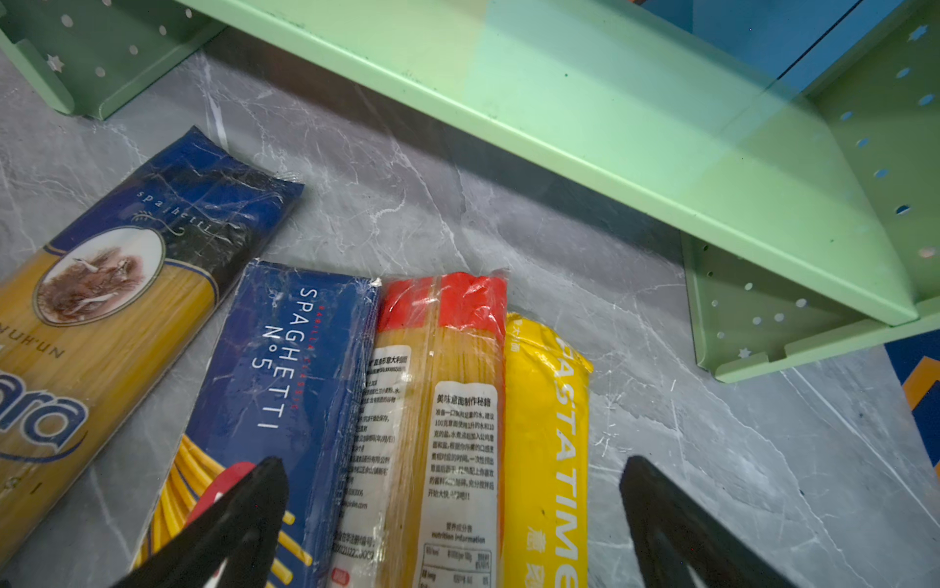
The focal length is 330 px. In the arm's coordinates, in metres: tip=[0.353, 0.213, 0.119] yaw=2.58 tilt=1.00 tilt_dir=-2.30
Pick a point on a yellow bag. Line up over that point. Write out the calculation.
Yellow bag: at (546, 370)
Going straight down, the gripper lands at: (419, 475)
Gap right in the image ≈ 0.080 m
Gap up in the image ≈ 0.054 m
Image right, in the arm's axes = (cos(yaw), sin(yaw)) = (cos(2.58), sin(2.58)) = (-0.846, 0.533)
Image up, in the arm's axes = (-sin(yaw), cos(yaw)) = (-0.533, -0.846)
Move = gap right × image right + gap up × image up = 0.080 × (-0.846, 0.533) + 0.054 × (-0.533, -0.846) = (-0.096, -0.003) m
Target = tip + move = (0.353, 0.213) + (-0.096, -0.003) = (0.257, 0.210) m
Length of the move = √((-0.096)² + (-0.003)²) = 0.096 m
Lined up to begin with (within 0.02 m)? 0.096 ≥ 0.02, so no
